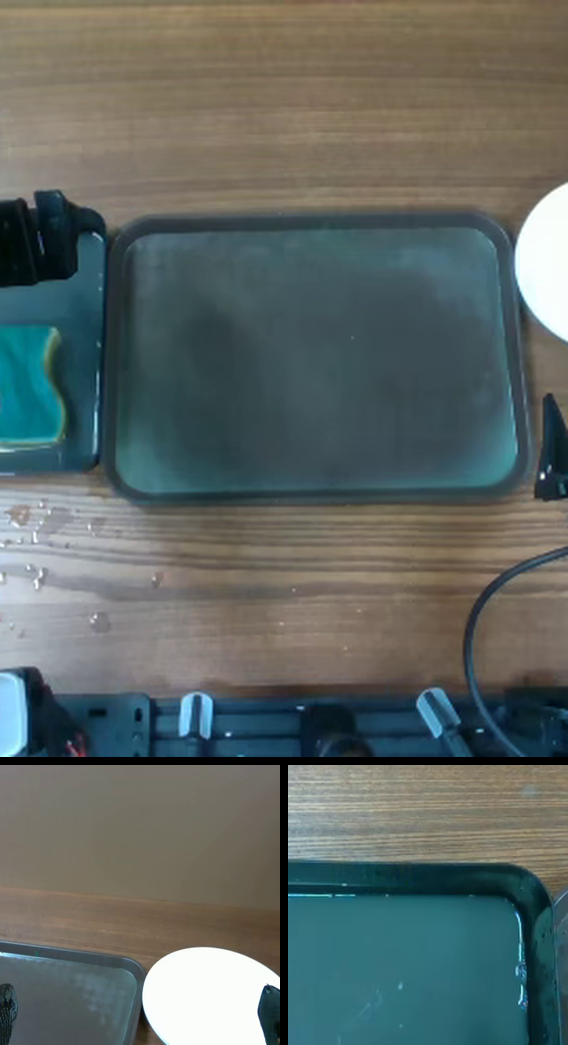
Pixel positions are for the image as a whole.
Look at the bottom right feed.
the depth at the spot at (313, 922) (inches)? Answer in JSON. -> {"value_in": 9.9}
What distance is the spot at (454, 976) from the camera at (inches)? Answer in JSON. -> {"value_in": 9.8}
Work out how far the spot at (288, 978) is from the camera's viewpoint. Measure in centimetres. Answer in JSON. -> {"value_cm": 24.8}
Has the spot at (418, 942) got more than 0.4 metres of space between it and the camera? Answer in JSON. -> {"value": false}
